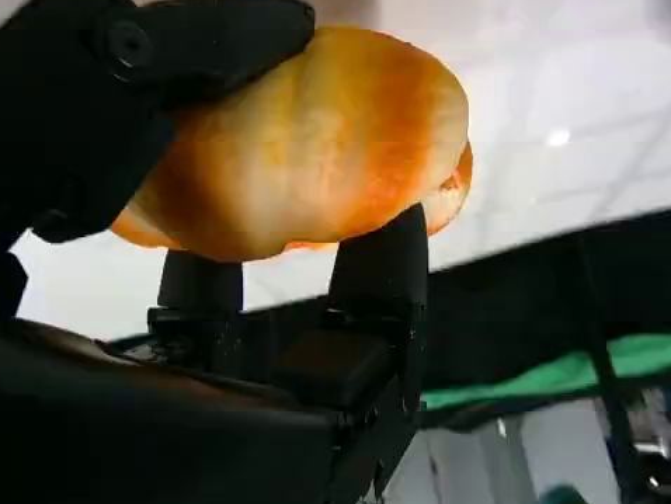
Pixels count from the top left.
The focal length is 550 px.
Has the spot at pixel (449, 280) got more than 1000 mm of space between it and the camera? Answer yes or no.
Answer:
no
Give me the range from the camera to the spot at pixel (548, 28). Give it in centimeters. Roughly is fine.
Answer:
21
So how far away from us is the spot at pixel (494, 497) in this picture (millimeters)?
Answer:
1411
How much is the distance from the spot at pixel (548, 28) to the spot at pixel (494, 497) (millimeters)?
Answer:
1451
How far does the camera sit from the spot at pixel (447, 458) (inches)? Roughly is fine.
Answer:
58
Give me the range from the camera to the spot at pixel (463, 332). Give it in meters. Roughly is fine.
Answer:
0.76
